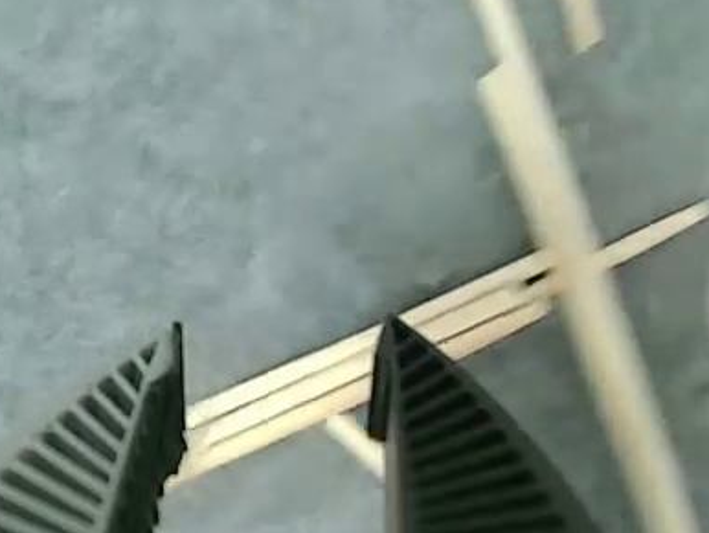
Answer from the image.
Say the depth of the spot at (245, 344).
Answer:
22.5 cm
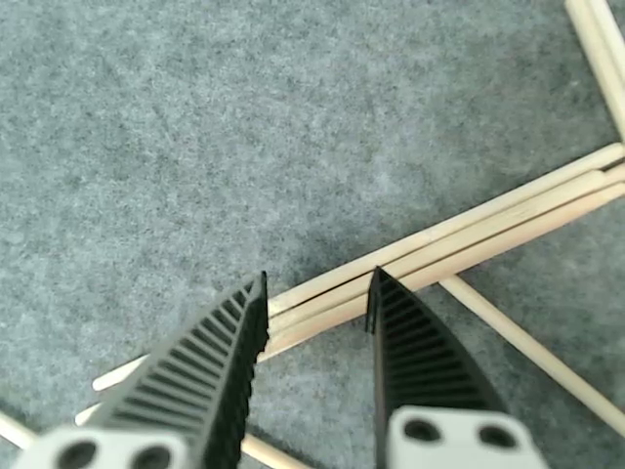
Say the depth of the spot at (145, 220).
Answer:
15.9 cm
